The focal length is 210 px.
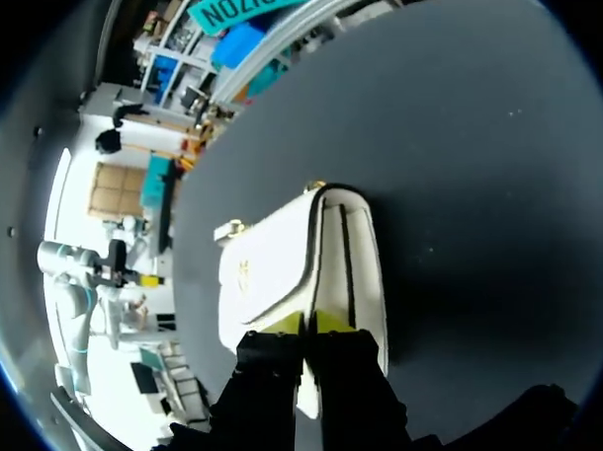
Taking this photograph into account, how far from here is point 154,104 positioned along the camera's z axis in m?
2.374

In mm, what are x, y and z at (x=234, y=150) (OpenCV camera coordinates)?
(-137, -155, 398)

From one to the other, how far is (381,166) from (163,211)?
4.806 feet

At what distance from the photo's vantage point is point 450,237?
12.2 cm

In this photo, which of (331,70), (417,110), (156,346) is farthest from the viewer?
(156,346)

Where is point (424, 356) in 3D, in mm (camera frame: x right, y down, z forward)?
(94, 100, 117)

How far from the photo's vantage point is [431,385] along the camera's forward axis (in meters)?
0.104

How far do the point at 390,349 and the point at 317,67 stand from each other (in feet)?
1.190

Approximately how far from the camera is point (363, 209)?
0.147 metres

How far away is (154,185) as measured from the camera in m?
1.195

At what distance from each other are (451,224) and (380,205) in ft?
0.205

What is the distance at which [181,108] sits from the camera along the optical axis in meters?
2.633

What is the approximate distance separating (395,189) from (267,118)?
26.4 cm

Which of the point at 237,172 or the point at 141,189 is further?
the point at 141,189

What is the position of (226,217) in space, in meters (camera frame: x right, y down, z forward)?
(-0.138, -0.015, 0.372)

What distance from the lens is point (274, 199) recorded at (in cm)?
27.3

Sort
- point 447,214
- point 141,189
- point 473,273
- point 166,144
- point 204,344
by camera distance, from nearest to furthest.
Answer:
point 473,273
point 447,214
point 204,344
point 141,189
point 166,144

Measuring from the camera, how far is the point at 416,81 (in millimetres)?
146

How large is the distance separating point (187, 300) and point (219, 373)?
260 millimetres

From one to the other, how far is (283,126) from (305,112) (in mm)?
46

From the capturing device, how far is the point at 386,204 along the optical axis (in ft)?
0.537

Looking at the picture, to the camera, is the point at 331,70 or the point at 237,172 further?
the point at 237,172

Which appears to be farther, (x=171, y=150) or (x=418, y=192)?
(x=171, y=150)
